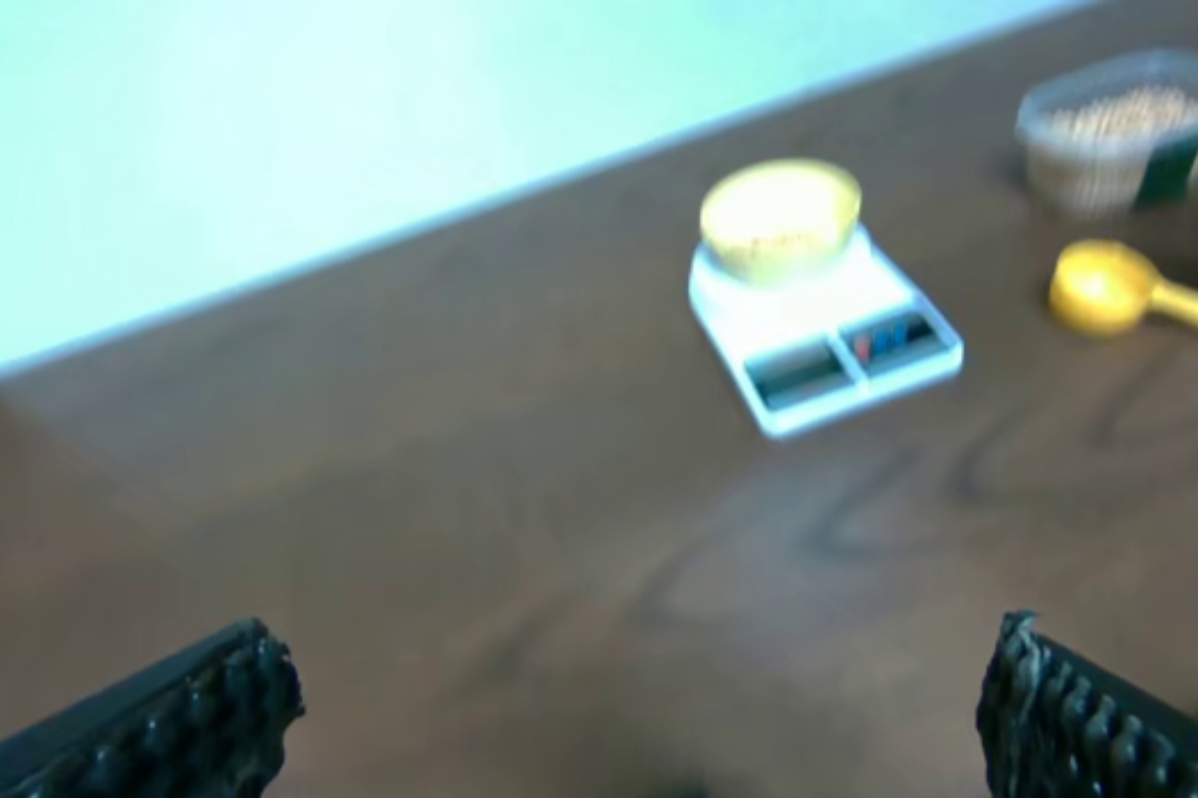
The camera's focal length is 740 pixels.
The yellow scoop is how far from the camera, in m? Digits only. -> 0.50
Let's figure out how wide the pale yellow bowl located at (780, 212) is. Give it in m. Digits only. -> 0.12
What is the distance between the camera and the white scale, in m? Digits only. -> 0.53
